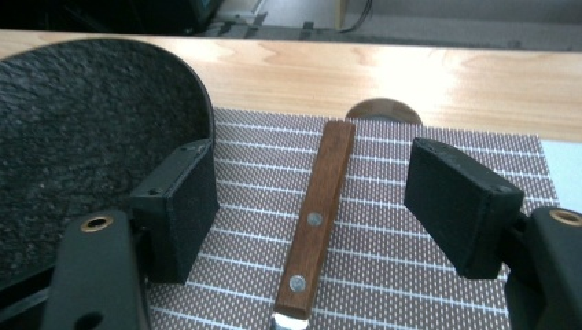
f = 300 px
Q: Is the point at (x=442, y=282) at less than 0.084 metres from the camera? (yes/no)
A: No.
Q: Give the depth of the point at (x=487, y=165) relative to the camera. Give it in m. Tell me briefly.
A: 0.146 metres from the camera.
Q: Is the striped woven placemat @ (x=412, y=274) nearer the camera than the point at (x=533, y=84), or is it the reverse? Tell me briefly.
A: The striped woven placemat @ (x=412, y=274), by the look of it.
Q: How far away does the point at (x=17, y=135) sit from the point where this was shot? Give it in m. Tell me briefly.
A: Maybe 0.178 metres.
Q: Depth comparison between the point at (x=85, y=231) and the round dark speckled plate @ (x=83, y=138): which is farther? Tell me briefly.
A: The more distant is the round dark speckled plate @ (x=83, y=138).
